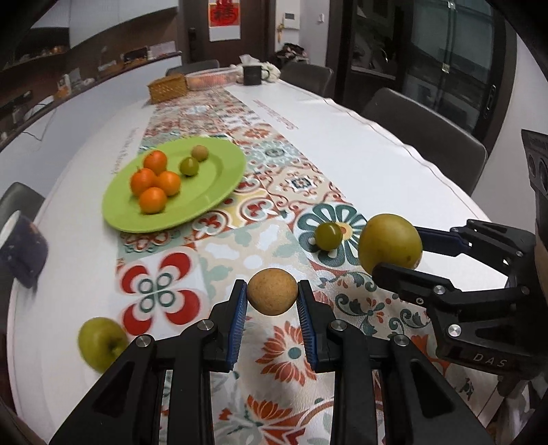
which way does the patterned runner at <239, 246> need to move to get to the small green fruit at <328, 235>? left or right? right
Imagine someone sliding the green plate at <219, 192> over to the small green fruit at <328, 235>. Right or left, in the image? right
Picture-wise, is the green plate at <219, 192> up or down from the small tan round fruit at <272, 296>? up
